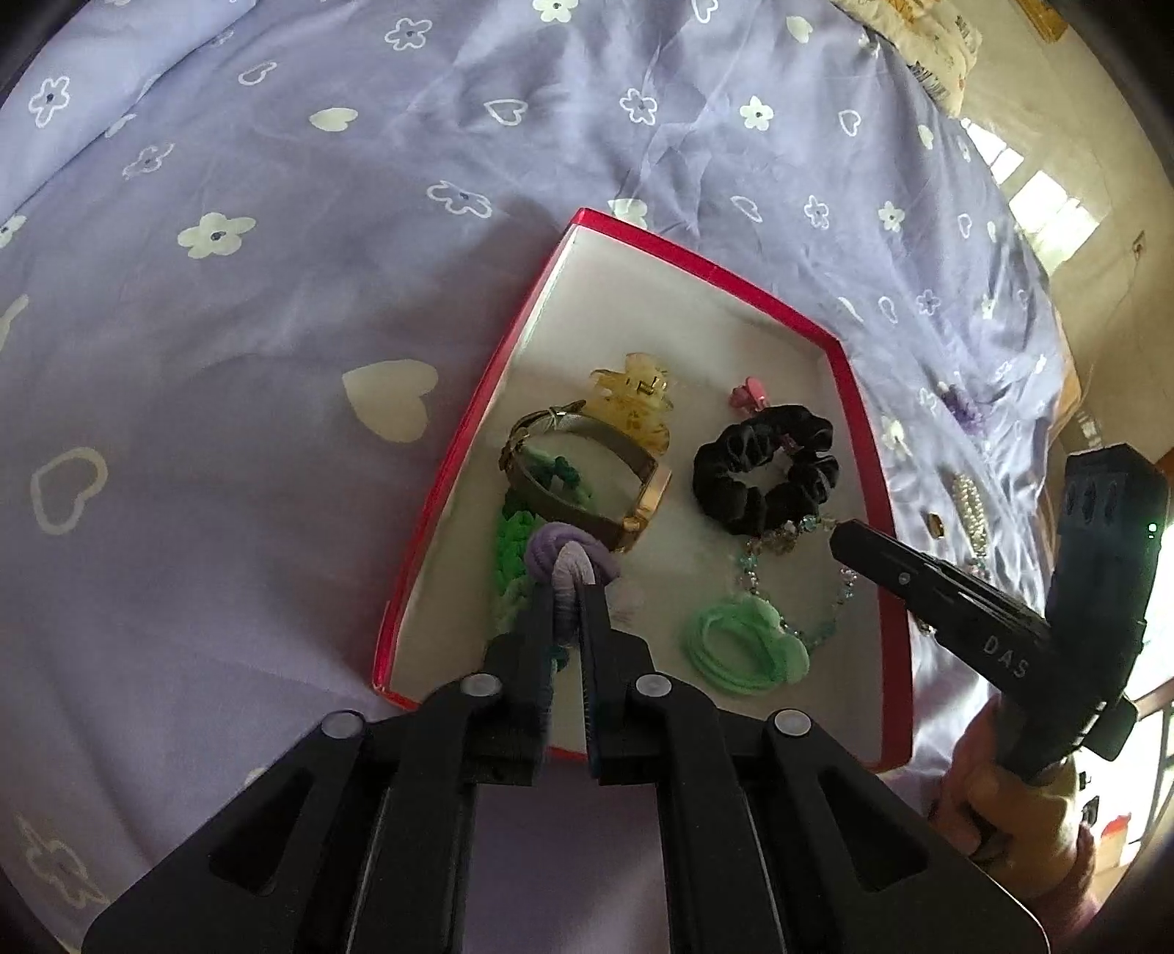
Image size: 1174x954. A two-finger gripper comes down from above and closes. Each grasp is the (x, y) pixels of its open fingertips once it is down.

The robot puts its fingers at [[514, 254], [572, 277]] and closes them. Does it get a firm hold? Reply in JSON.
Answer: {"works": false, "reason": "off_balance"}

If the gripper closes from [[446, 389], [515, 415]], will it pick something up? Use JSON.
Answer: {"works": true}

